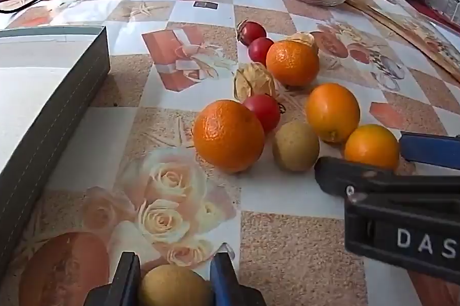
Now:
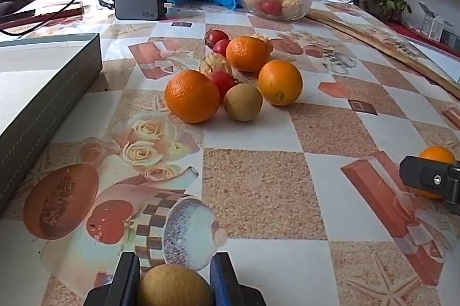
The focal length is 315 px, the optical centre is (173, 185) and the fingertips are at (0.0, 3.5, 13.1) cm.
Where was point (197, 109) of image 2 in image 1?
[236, 159]
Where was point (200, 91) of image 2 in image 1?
[241, 137]
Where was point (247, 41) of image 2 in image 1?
[295, 50]
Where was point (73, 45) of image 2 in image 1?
[73, 39]
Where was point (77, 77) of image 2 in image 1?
[79, 89]
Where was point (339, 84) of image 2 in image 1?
[391, 106]
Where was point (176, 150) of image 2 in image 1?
[206, 216]
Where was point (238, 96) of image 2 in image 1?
[291, 145]
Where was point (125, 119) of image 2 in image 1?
[140, 159]
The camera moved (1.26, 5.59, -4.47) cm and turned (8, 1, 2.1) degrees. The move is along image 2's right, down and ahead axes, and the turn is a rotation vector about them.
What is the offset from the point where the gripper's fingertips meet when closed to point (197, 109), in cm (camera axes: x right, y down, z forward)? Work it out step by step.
Same point in image 1: (236, 159)
Lens distortion: small
Corrected for the turn = (236, 159) rotated by (-8, -1, -2.1) degrees = (230, 201)
Disparity in y = 201 - 109 = 92 px
Pixels from centre = 201 - 185 = 16 px
Depth = (focal length * move down - pixels from centre * move ahead) / disparity = (315 * 5.59 - 16 * (-4.47)) / 92 = (1760.85 - (-71.52)) / 92 = 1832.37 / 92 = 19.9 cm
Right of the camera: about 1.5 cm
Down from the camera: about -5.0 cm
From the fingertips = (right, down, depth) - fingertips = (1.5, -5.0, 19.9) - (0.0, 3.5, 13.1) = (1.5, -8.5, 6.8) cm
Between the fingers? no
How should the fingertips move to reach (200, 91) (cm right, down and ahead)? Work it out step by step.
Same point in image 1: (241, 137)
Lens distortion: small
Corrected for the turn = (241, 137) rotated by (-8, -1, -2.1) degrees = (234, 179)
Disparity in y = 179 - 91 = 88 px
Pixels from centre = 179 - 185 = -6 px
Depth = (focal length * move down - pixels from centre * move ahead) / disparity = (315 * 5.59 - (-6) * (-4.47)) / 88 = (1760.85 - 26.82) / 88 = 1734.03 / 88 = 19.7 cm
Right of the camera: about 1.7 cm
Down from the camera: about -6.1 cm
From the fingertips = (right, down, depth) - fingertips = (1.7, -6.1, 19.7) - (0.0, 3.5, 13.1) = (1.7, -9.6, 6.6) cm
Between the fingers? no
